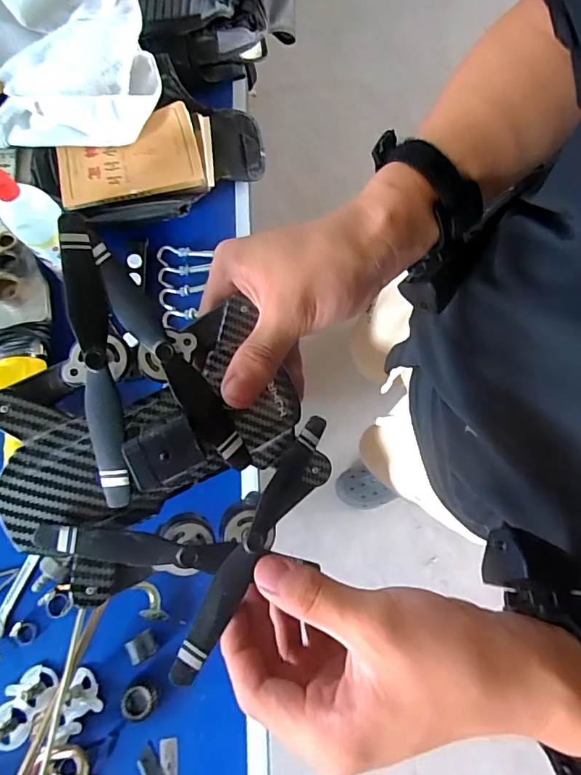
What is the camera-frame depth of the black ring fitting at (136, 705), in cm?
51.7
